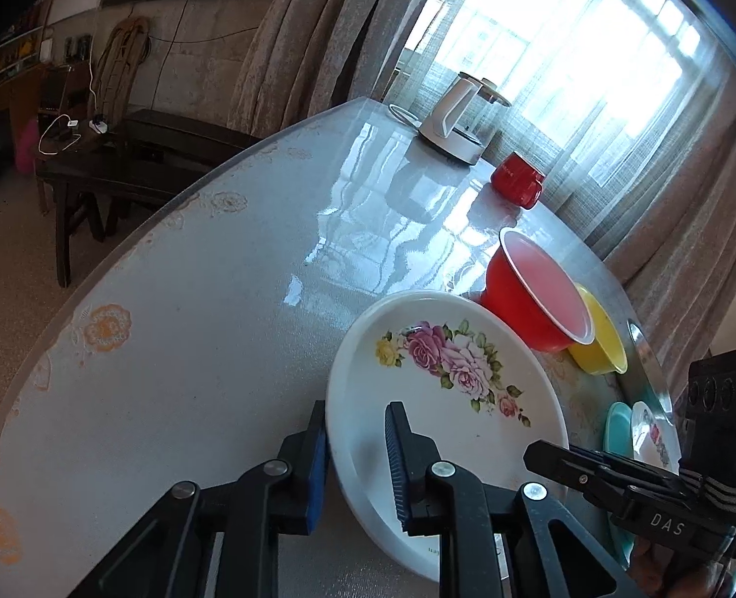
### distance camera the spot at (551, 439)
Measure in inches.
5.6 inches

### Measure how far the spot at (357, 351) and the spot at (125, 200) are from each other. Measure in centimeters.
92.9 centimeters

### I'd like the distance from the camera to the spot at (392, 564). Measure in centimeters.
9.3 centimeters

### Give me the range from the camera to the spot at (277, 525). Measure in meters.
0.056 meters

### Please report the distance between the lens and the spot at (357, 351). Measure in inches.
5.0 inches

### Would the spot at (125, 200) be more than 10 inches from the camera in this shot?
yes

